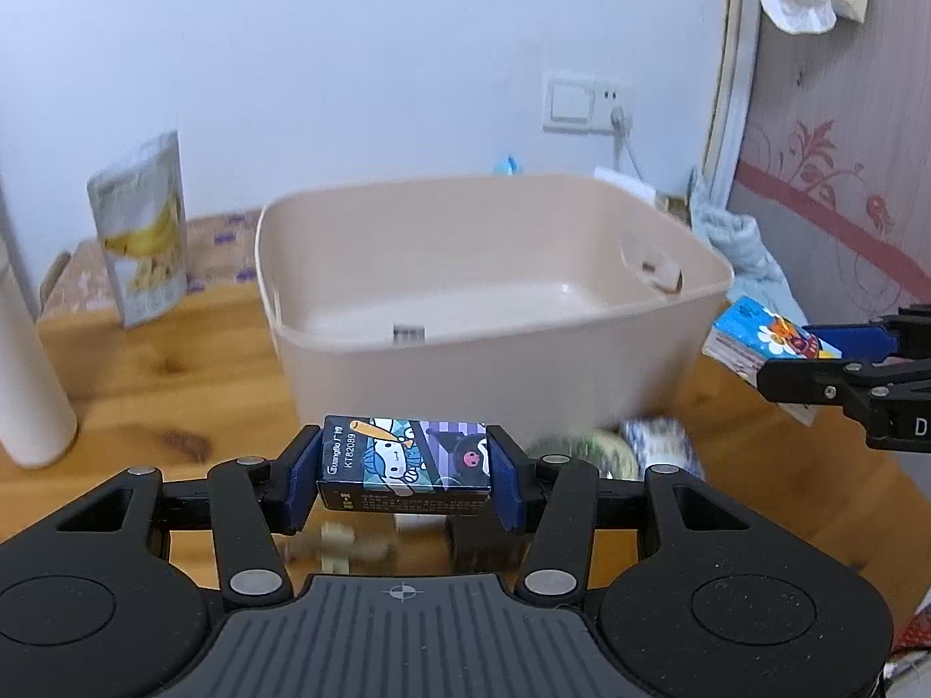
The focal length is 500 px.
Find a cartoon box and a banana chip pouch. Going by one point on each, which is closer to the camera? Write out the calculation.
Cartoon box: at (380, 463), depth ≈ 12.9 cm
Banana chip pouch: at (138, 212), depth ≈ 38.8 cm
Comparison: 12.9 < 38.8
Closer to the camera: cartoon box
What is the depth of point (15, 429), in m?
0.26
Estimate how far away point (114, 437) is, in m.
0.31
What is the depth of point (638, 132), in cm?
75.1
